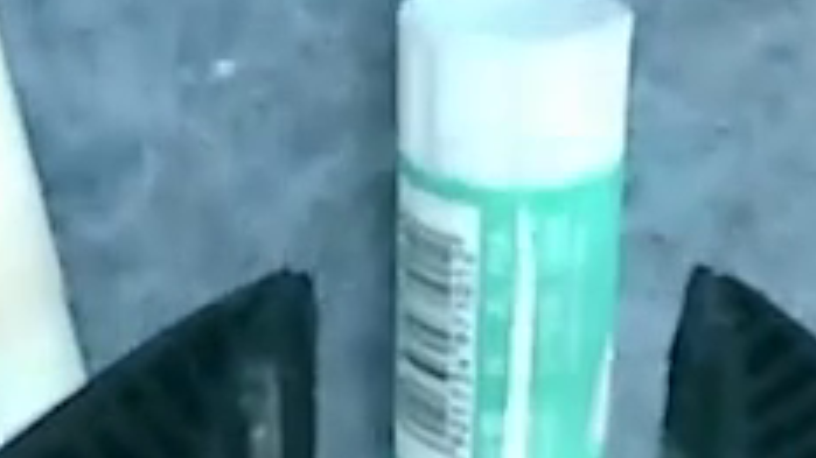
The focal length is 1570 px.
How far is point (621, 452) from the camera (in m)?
0.16
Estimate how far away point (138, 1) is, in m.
0.14
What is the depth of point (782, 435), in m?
0.11
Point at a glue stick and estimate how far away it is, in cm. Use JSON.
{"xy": [509, 61], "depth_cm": 12.7}
